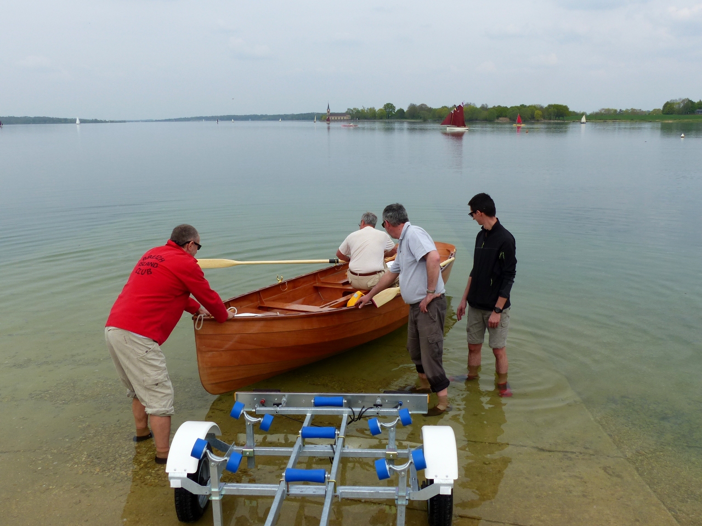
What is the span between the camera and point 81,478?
421cm

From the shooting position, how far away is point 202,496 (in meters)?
3.75

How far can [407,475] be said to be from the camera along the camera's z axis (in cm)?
321

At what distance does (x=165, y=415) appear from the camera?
4125mm

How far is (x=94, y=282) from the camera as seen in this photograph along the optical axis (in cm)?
946

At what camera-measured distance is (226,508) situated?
3834 millimetres

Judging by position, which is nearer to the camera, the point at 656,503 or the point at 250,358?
the point at 656,503

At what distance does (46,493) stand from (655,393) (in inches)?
232

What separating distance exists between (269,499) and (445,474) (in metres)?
1.47

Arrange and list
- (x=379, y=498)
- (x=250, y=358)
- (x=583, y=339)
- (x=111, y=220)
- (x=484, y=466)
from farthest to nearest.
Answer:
(x=111, y=220) > (x=583, y=339) > (x=250, y=358) > (x=484, y=466) > (x=379, y=498)

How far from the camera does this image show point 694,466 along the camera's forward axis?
435 centimetres

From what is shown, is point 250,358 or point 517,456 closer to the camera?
point 517,456

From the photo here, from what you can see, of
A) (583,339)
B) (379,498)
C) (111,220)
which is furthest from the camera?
(111,220)

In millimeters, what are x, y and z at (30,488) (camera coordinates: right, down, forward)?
(-2536, 1785, 4086)

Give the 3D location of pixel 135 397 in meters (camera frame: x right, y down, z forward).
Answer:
(-1.87, 1.16, 4.46)

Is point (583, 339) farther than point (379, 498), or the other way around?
point (583, 339)

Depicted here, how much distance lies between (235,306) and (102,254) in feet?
21.3

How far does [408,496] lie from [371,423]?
25.0 inches

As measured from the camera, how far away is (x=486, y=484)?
4.08 metres

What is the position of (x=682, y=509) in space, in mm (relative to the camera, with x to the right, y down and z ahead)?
(2442, 1820, 3805)

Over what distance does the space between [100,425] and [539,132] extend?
264 feet

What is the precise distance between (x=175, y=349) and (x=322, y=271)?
243cm

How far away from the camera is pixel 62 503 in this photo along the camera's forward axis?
3.90 m
